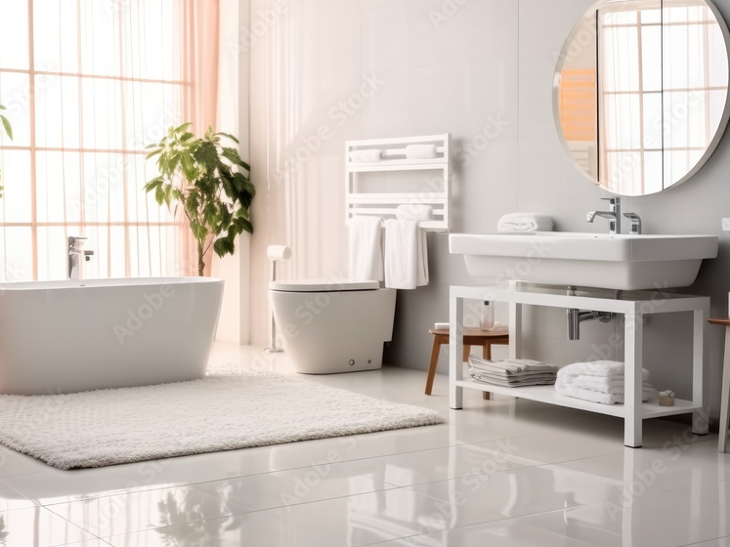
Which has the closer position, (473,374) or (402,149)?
(473,374)

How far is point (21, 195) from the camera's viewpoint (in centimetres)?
674

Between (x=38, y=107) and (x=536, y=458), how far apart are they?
4477 millimetres

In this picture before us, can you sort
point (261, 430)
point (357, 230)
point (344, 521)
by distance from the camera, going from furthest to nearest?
1. point (357, 230)
2. point (261, 430)
3. point (344, 521)

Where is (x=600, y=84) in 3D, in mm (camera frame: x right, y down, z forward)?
(1129, -906, 4788)

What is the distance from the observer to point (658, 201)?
4534 millimetres

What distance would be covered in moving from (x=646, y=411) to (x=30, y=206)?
4.44 metres

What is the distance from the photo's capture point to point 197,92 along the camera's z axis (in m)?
7.48

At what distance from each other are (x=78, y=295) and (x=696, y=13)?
3240mm

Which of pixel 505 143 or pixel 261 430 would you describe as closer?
pixel 261 430

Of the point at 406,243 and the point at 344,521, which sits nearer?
the point at 344,521

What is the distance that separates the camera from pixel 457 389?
482cm

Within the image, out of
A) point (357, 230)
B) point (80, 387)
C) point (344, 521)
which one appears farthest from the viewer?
point (357, 230)

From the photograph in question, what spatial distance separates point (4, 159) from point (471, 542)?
4.96 m

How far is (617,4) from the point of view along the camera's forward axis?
184 inches

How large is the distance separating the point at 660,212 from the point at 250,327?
371cm

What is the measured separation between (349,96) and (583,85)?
1.98 metres

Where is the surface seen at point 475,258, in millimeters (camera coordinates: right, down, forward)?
(511, -70, 4636)

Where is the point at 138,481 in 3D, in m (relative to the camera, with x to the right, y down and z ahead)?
(-0.78, 0.72, 3.48)

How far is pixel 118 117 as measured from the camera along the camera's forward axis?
7097 mm

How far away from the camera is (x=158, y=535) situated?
286 cm

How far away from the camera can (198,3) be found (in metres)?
7.44

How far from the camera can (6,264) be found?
666 cm
